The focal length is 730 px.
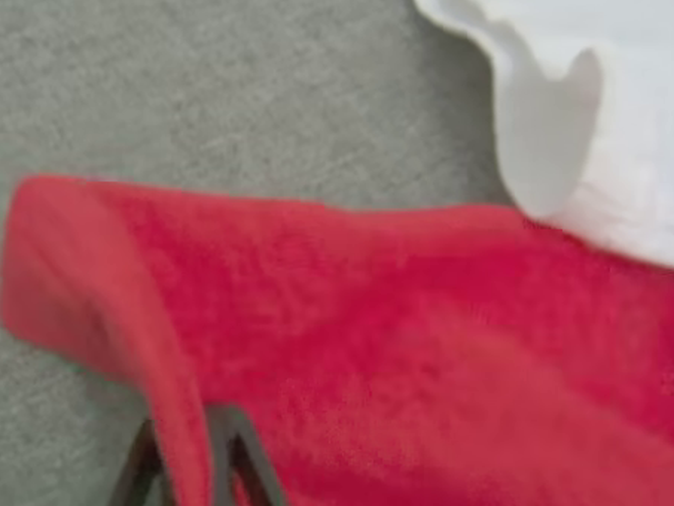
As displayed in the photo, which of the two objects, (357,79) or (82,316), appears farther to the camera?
(357,79)

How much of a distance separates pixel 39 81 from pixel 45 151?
1.6cm

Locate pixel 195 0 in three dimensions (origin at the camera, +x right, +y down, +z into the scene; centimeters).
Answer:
(-2.8, -4.9, 14.8)

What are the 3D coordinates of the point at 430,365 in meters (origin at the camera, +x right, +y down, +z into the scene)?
(0.013, 0.016, 0.107)

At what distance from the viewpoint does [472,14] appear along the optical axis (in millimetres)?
158

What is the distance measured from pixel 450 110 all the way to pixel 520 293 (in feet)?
0.146

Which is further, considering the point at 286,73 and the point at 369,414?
the point at 286,73

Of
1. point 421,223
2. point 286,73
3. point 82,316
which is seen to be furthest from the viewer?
point 286,73

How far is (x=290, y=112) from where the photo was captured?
13.8 centimetres

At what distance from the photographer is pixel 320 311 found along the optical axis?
106mm

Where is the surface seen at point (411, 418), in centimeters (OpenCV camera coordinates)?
(1.0, 2.2, 10.1)

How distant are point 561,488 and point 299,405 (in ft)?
0.116

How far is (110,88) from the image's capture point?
0.426 feet

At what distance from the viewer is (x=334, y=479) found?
0.095m

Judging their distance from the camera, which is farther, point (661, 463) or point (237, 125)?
point (237, 125)

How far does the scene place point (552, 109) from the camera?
131mm

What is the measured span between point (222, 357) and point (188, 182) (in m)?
0.036

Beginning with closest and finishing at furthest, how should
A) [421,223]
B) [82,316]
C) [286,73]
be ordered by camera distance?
1. [82,316]
2. [421,223]
3. [286,73]

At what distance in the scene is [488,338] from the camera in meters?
0.113

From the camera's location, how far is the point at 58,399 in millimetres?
95

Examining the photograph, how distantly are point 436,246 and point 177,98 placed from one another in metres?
0.053

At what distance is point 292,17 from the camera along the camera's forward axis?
0.153 metres
